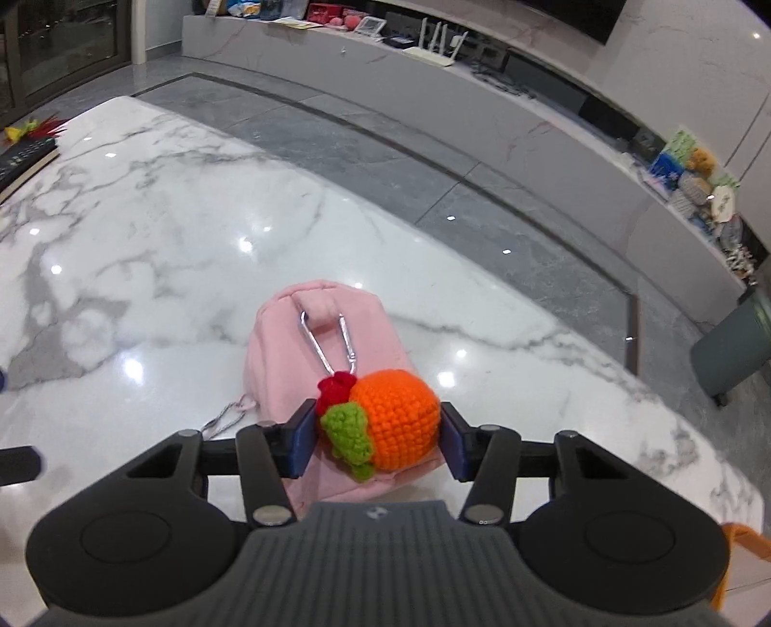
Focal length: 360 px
If the rule is 'grab the pink pouch unless it is farther from the camera than the crocheted orange toy', should the pink pouch be grabbed?
no

In 'the crocheted orange toy is ___ the camera than the pink pouch', which phrase, farther from or closer to, would make the sentence right?
closer to

